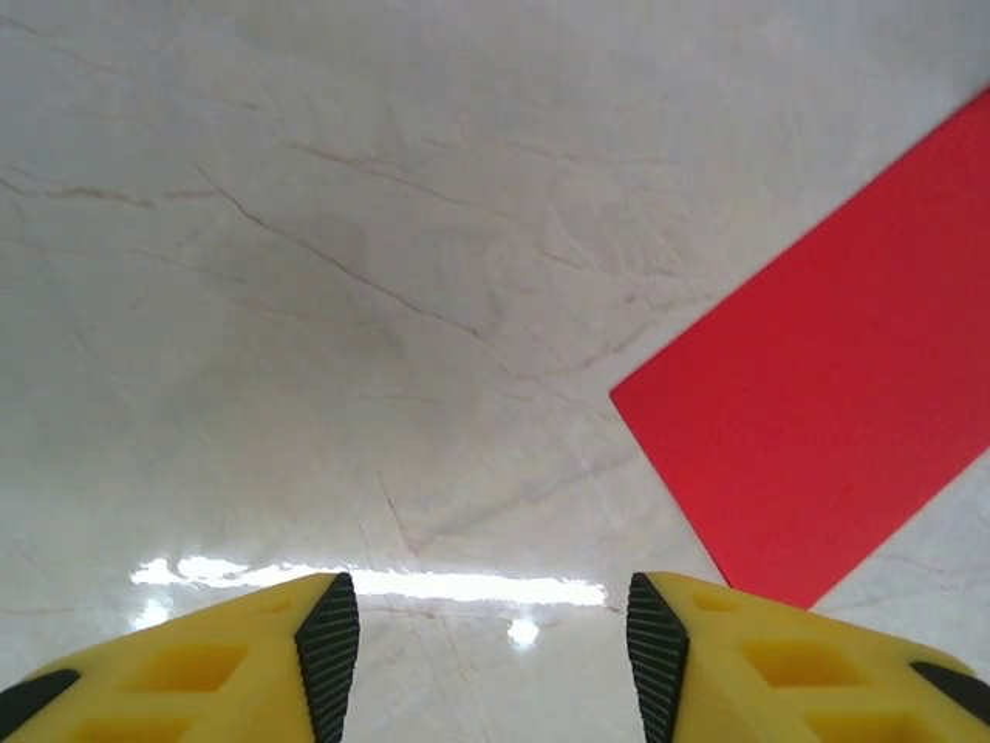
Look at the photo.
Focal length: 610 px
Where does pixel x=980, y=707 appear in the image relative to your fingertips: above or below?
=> Below
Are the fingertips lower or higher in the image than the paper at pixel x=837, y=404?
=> Lower
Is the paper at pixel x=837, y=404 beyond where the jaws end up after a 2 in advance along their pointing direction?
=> Yes
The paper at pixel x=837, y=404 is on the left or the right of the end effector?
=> right
